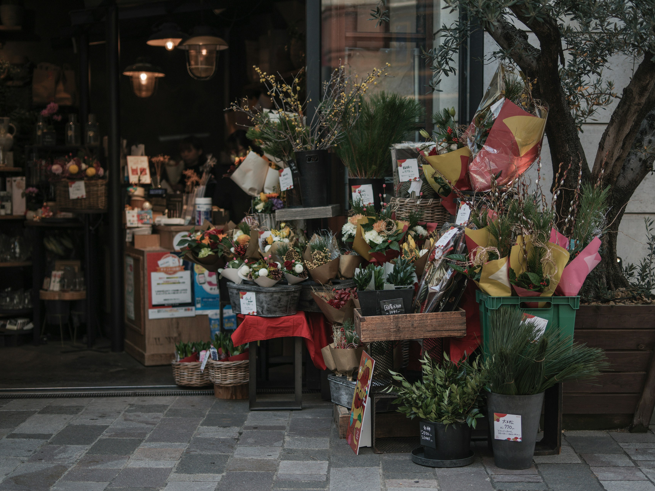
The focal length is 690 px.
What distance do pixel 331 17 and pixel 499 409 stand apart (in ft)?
9.96

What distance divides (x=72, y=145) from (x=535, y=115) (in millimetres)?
4447

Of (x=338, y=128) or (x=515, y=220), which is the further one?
(x=338, y=128)

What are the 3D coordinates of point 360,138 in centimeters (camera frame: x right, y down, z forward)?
(21, -69, 440)

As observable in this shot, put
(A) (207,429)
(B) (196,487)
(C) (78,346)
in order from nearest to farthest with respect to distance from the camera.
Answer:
(B) (196,487), (A) (207,429), (C) (78,346)

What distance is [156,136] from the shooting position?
8076 millimetres

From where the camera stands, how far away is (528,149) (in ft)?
11.6

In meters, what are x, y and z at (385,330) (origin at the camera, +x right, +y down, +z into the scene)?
(0.29, 0.42, 3.42)

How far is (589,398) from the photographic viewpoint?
381cm

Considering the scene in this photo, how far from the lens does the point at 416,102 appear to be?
4.64 meters

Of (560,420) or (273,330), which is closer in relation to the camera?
(560,420)

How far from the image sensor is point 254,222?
15.4ft

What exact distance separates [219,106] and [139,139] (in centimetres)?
101

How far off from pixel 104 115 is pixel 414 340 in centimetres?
483

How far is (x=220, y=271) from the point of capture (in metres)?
4.47

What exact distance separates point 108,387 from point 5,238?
2.56 metres

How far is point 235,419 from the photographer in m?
4.17

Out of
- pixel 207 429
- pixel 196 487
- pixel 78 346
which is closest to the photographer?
pixel 196 487

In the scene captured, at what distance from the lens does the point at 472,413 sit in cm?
328

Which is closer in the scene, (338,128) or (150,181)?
(338,128)

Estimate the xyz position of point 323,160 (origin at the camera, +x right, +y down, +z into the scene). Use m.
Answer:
(-0.03, -0.53, 4.33)

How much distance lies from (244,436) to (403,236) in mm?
1449

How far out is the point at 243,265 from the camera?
427cm
